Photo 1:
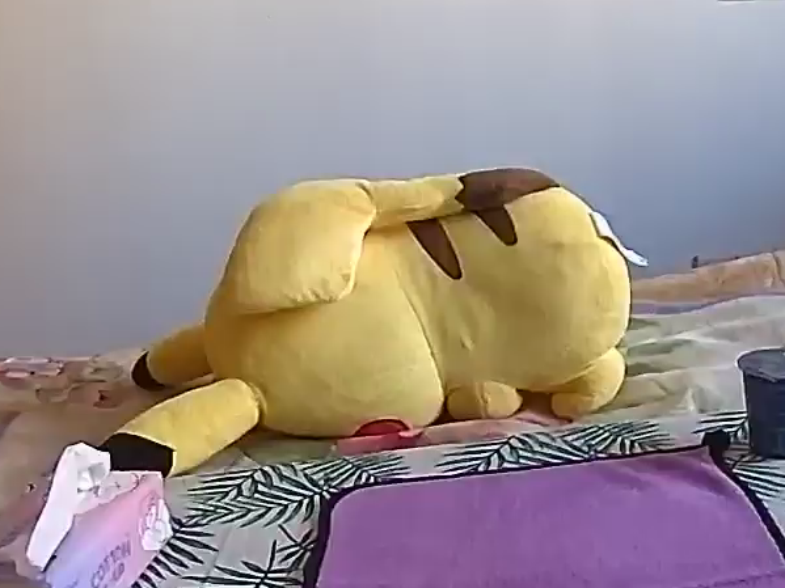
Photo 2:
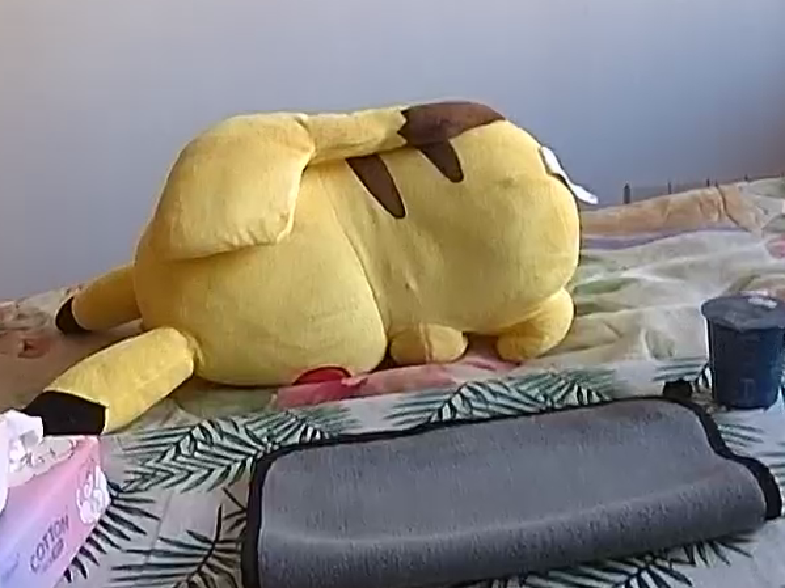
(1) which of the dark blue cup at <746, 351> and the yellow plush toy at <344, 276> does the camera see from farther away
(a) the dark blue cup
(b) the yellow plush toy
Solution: b
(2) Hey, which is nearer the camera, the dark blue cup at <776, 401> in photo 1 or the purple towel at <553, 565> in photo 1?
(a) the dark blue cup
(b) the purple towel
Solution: b
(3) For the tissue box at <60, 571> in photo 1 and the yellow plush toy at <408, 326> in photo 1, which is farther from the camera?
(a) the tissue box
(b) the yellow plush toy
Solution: b
